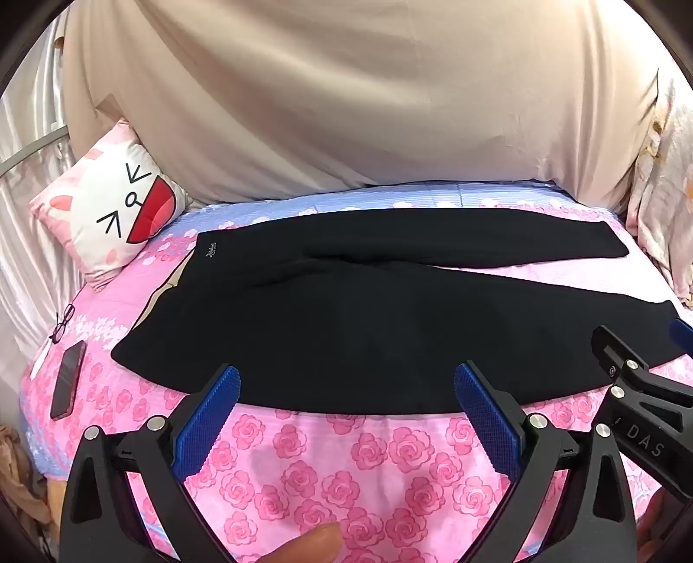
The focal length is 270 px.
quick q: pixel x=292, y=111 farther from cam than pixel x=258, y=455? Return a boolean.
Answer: true
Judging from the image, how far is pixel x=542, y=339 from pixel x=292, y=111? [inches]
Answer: 20.2
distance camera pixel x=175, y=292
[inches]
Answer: 14.3
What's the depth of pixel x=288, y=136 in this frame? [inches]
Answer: 17.9
